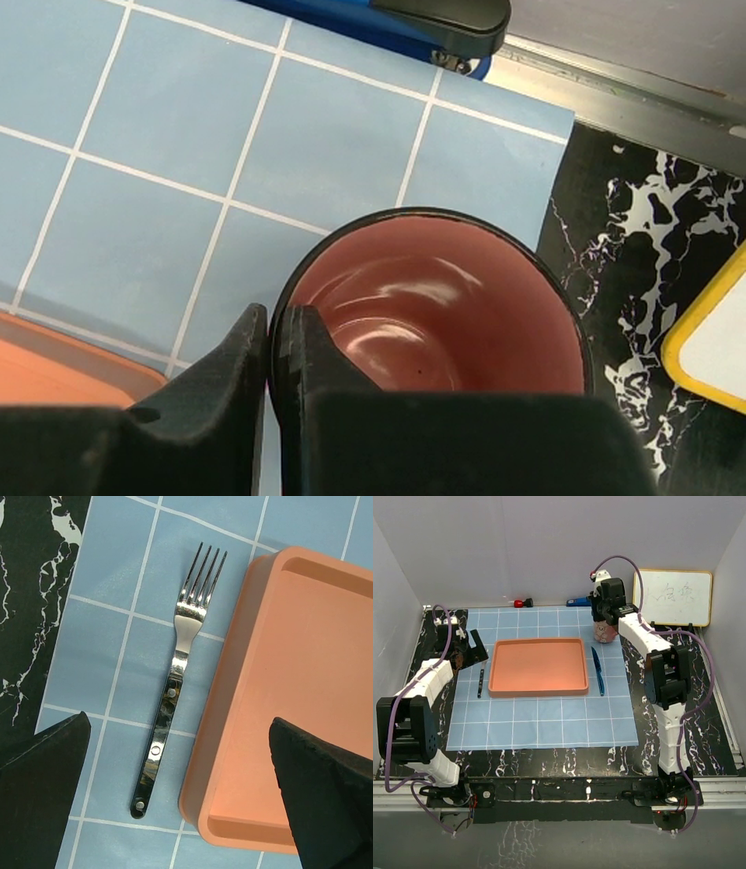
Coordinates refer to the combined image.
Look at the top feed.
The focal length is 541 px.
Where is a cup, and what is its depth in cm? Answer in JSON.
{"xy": [445, 318], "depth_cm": 17.9}
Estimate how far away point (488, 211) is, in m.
0.27
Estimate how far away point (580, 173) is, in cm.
27.6
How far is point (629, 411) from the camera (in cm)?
26.3
